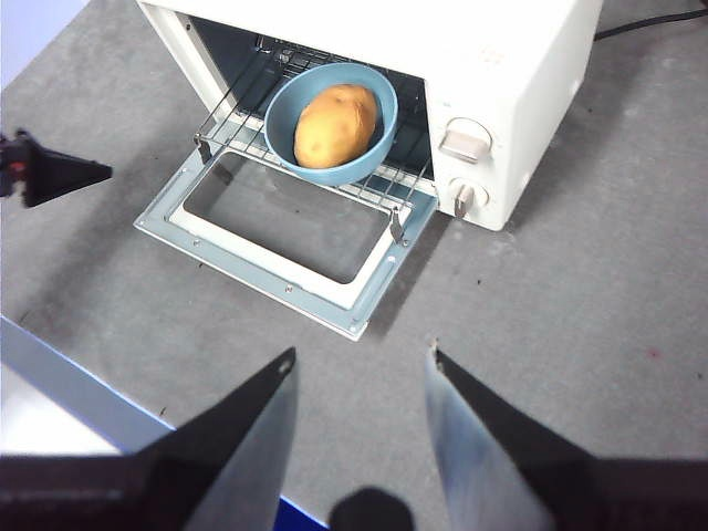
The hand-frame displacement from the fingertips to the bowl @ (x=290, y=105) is 6.3 centimetres left, 4.3 centimetres up and 34.8 centimetres forward.
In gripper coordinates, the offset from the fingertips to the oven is 8.6 centimetres right, 8.7 centimetres up and 25.7 centimetres forward.
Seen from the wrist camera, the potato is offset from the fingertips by 2.2 centimetres left.
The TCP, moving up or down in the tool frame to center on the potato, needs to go 3.2 centimetres up.
